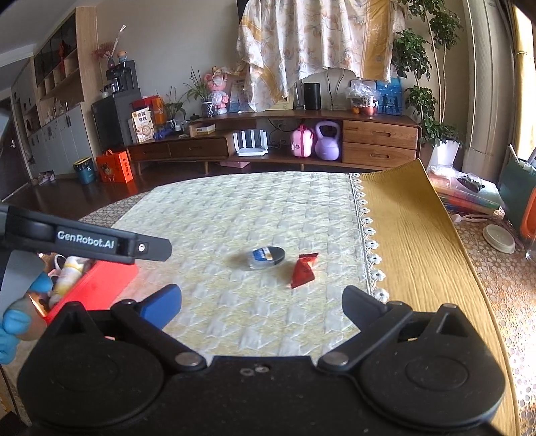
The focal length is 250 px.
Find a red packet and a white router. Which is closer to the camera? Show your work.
Red packet: at (302, 274), depth ~ 30.7 cm
White router: at (246, 140), depth ~ 187.6 cm
Comparison: 30.7 < 187.6
Answer: red packet
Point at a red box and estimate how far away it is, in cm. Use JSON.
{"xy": [97, 289], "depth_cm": 27.9}
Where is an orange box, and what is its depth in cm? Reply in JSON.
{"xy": [114, 165], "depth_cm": 211.2}
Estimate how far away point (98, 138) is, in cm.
229.2
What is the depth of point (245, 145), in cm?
190.1
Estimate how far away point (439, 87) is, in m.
1.100
